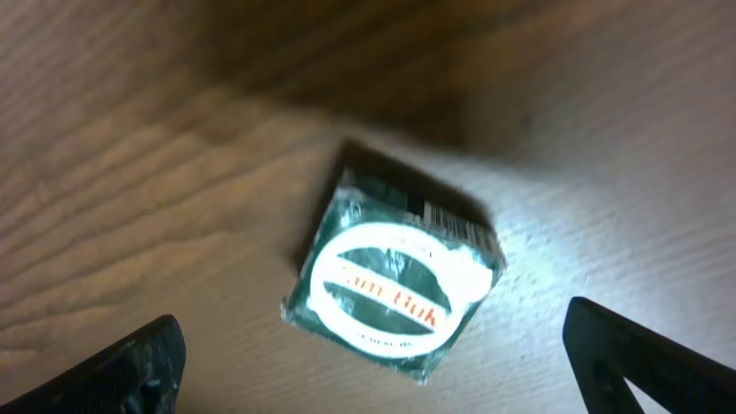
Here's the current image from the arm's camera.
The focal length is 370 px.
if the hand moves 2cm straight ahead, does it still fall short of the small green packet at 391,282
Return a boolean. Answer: true
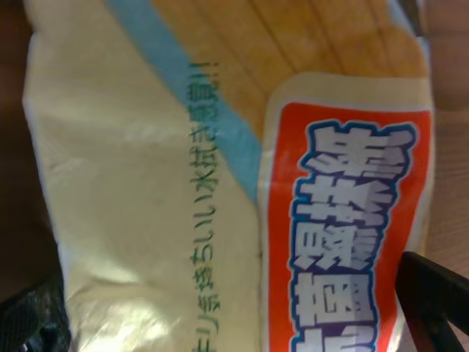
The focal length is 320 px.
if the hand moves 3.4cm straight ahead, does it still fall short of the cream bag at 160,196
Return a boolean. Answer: false
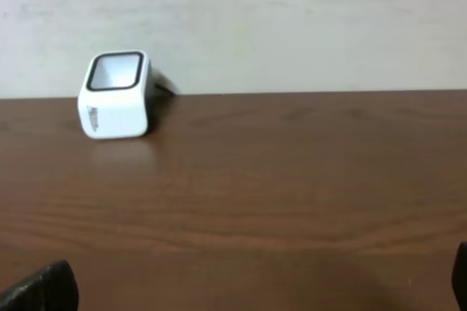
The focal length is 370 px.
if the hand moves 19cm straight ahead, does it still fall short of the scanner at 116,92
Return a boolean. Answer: true
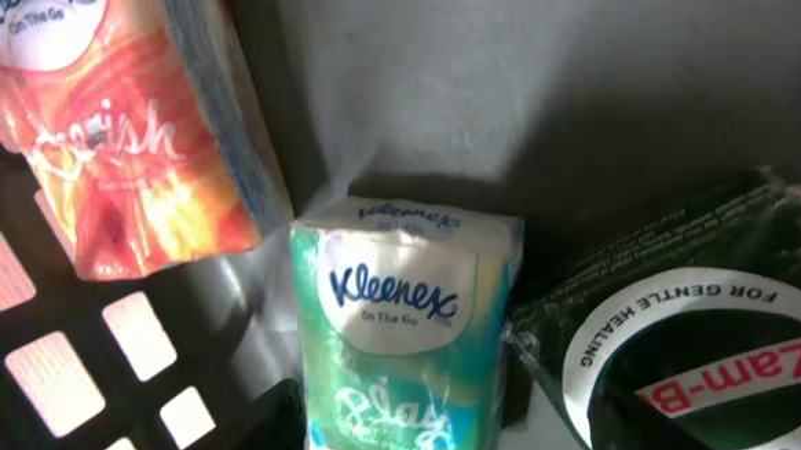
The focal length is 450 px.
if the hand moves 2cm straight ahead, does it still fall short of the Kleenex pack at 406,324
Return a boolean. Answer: false
